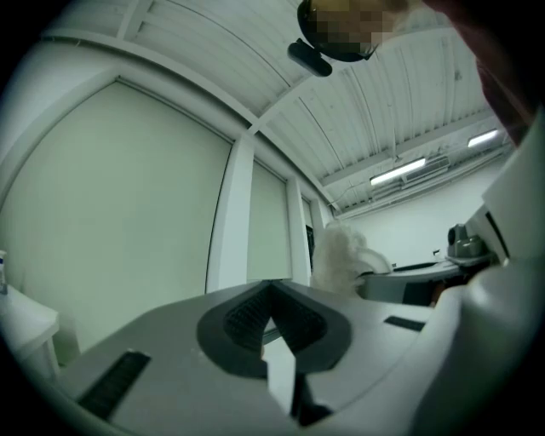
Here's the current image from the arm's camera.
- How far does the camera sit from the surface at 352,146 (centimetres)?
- about 147.6 cm
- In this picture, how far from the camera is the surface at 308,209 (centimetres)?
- about 217.7 cm
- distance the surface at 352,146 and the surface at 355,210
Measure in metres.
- about 1.507 m
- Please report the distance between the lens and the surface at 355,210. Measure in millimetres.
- about 2511 mm
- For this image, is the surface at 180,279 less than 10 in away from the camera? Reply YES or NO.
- NO
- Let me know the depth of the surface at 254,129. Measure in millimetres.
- about 1178 mm
